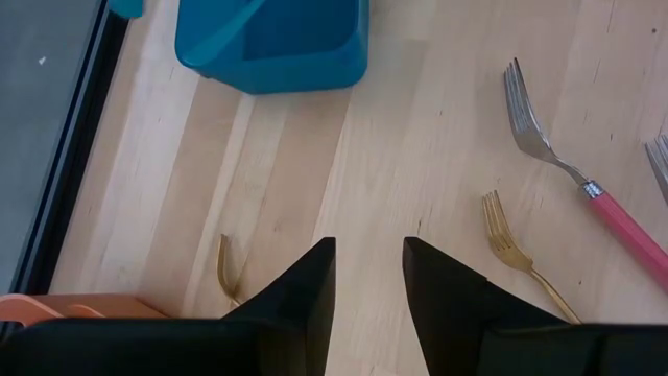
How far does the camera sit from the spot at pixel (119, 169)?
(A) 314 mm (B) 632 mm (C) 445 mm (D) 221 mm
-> (A) 314 mm
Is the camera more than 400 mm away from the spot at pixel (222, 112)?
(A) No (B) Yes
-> (A) No
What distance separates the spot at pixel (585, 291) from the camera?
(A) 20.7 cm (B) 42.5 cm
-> (A) 20.7 cm
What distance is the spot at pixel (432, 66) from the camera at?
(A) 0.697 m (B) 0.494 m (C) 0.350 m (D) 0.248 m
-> (D) 0.248 m
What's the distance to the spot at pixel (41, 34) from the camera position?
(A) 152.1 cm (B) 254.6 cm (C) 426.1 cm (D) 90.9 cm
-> (A) 152.1 cm
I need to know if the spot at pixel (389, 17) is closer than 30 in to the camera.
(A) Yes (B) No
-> (A) Yes
